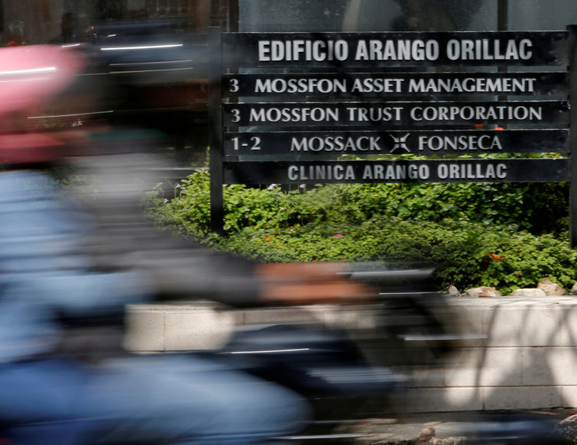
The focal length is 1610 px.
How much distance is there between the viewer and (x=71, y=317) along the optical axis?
14.2 ft

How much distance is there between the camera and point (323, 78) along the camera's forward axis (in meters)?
13.5

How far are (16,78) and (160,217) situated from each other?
981cm

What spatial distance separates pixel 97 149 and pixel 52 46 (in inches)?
19.6

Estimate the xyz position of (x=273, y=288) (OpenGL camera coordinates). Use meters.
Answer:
(-0.04, -0.20, -4.77)

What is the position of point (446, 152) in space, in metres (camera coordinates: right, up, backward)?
(1.33, 0.59, -13.53)

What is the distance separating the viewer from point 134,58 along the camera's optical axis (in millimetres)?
4739

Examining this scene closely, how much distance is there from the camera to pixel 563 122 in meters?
13.5

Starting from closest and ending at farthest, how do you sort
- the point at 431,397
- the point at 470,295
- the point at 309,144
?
1. the point at 431,397
2. the point at 470,295
3. the point at 309,144

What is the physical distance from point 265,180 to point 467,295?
2.77 metres

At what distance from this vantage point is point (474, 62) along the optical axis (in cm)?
1369

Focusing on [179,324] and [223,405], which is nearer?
[223,405]

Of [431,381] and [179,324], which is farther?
[179,324]

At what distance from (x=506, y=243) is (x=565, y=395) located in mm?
3081

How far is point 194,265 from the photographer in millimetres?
4876

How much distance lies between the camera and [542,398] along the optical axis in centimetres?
939

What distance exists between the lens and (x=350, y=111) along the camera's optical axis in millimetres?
13520

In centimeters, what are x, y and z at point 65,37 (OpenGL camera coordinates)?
(-246, 204, -1779)

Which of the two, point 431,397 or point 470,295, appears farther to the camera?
point 470,295

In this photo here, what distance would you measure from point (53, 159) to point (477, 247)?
25.0 feet

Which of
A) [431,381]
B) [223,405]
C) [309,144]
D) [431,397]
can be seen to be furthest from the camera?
[309,144]

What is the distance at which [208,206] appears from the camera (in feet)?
47.0

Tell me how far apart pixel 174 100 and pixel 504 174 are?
880 centimetres
